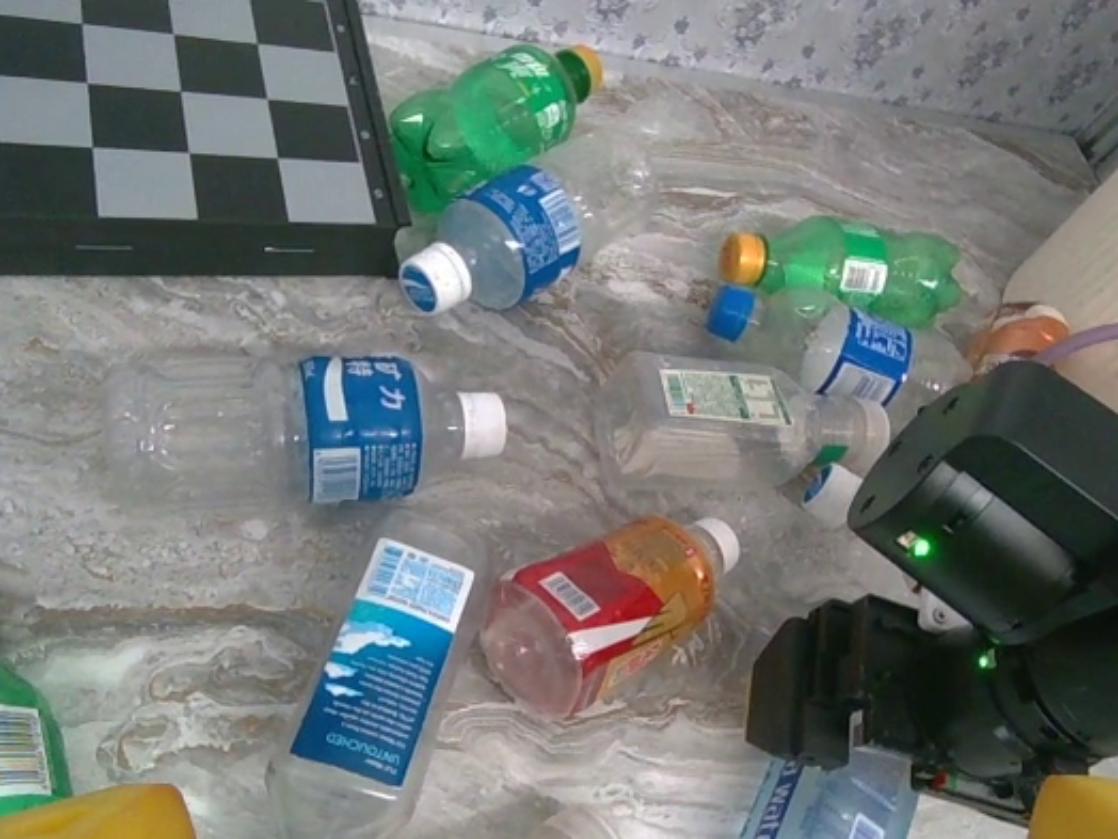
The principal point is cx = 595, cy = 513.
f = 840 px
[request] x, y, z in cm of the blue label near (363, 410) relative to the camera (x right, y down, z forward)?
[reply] (-9.4, -4.2, 34.1)
